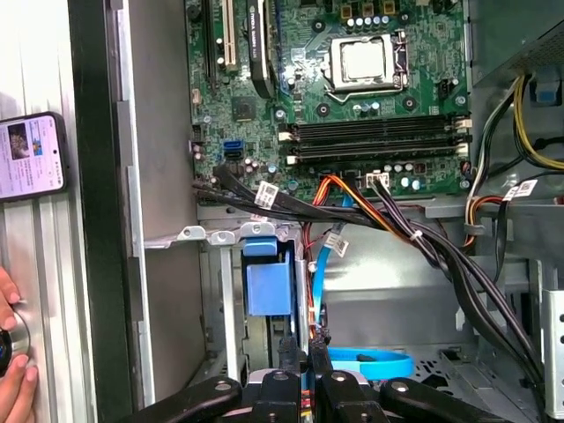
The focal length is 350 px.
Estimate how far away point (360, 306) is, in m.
0.329
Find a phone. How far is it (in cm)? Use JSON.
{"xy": [31, 154], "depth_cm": 33.7}
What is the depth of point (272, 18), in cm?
26.3
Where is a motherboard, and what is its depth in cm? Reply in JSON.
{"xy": [352, 88], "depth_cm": 30.3}
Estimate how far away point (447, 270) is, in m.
0.240
